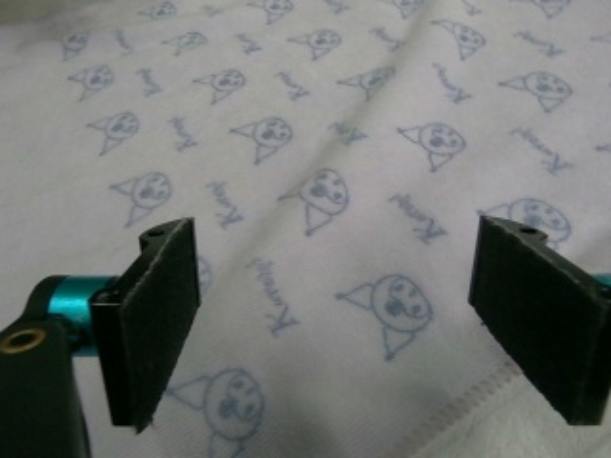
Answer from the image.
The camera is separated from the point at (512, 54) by 21.9 cm.
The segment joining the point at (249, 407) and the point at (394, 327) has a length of 5.3 cm.
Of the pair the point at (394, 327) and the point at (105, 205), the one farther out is the point at (105, 205).
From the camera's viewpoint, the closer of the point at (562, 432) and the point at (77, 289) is the point at (77, 289).
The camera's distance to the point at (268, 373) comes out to 13.4 cm.
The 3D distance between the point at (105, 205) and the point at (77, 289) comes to 12.5 cm.
